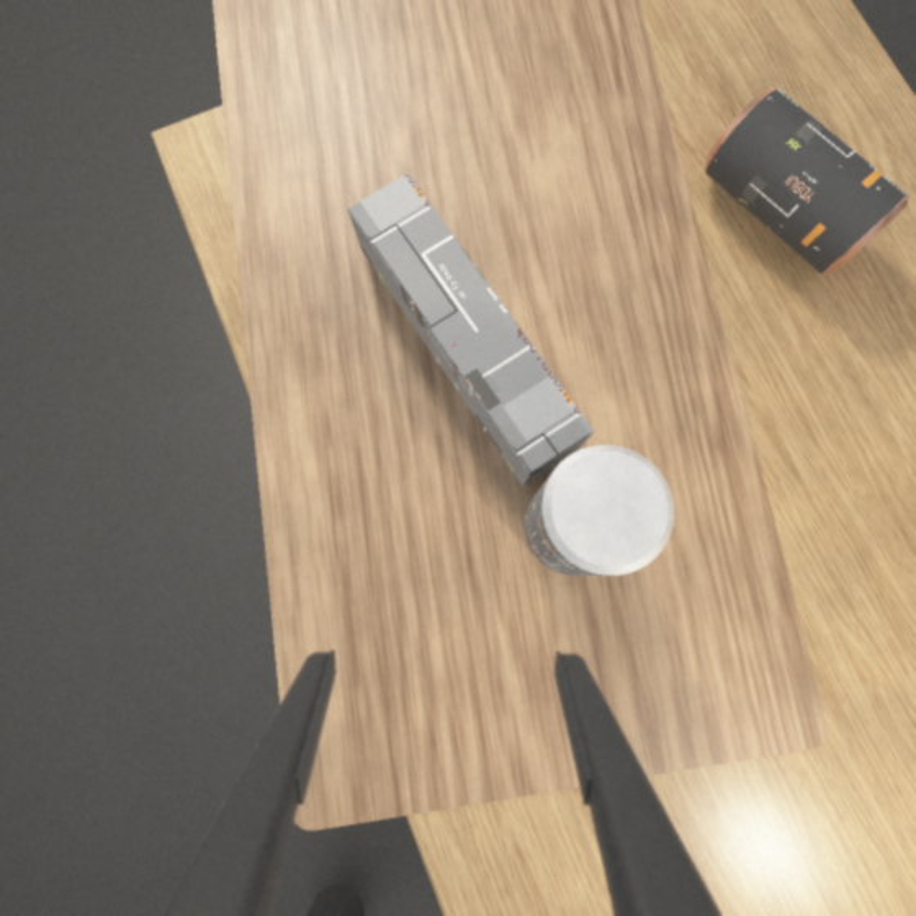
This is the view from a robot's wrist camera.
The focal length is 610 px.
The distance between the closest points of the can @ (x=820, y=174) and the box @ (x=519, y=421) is 19.1 cm.
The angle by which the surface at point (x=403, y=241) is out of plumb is 90 deg.
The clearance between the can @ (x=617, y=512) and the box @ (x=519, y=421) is 0.9 cm.
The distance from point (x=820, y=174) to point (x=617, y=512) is 28.4 cm.
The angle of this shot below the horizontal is 79 deg.
